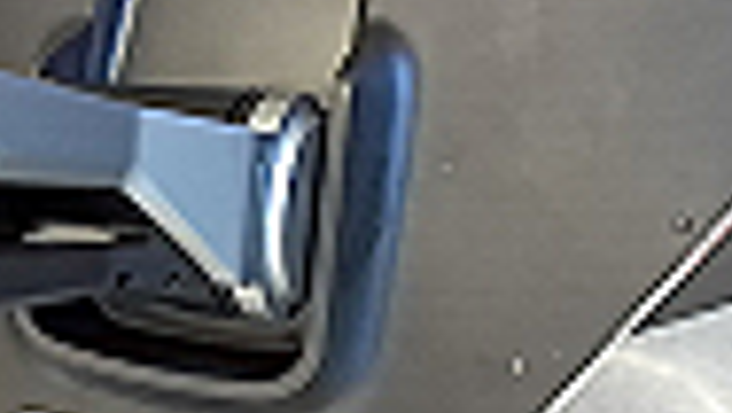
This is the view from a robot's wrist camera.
When the spot at column 11, row 206 and the spot at column 658, row 276 are compared by distance to the camera, the closer is the spot at column 11, row 206.
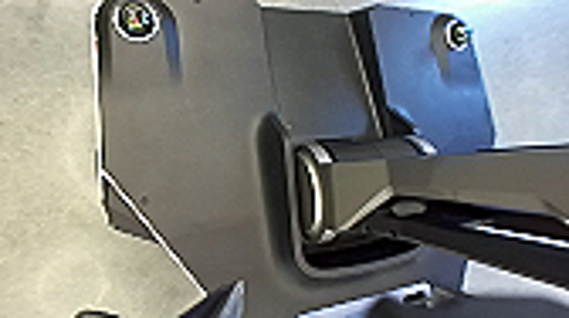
When the spot at column 350, row 82 and the spot at column 225, row 211 are compared by distance to the camera, the closer is the spot at column 225, row 211.
